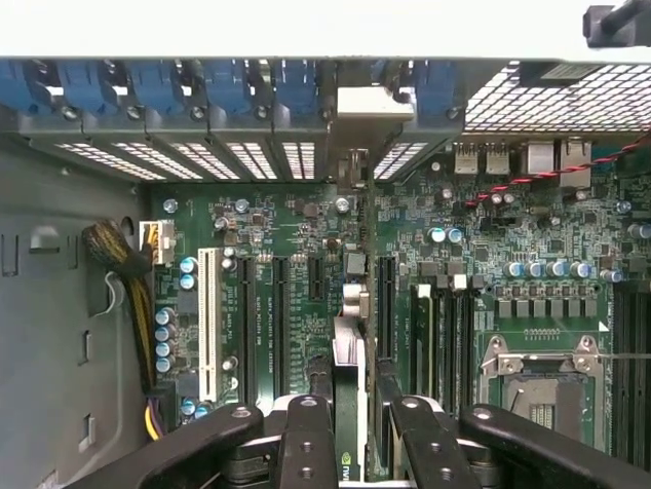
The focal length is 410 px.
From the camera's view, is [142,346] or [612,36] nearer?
[612,36]

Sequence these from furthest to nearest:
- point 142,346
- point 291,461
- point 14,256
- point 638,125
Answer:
point 142,346, point 638,125, point 14,256, point 291,461

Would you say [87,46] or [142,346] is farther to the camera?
[142,346]

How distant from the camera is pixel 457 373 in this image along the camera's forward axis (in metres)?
0.238

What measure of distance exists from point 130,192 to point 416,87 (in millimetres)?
168

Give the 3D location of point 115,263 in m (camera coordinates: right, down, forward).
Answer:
(-0.089, 0.008, 0.170)

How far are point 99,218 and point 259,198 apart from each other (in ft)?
0.277

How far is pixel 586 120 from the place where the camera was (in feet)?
0.608

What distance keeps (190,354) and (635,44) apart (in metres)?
0.234

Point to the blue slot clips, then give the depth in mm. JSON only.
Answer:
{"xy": [224, 84], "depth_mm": 115}

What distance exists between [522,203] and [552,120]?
0.066 meters

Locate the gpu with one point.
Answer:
(349, 351)

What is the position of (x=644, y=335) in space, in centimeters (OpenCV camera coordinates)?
(19.3, 5.5, 24.1)

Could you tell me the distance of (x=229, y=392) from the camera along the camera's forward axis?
0.234 meters

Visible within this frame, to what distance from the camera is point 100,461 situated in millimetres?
188

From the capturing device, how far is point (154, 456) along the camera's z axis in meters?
0.082

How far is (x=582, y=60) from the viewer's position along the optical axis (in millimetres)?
92

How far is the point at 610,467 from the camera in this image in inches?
3.08

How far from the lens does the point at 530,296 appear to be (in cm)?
24.0
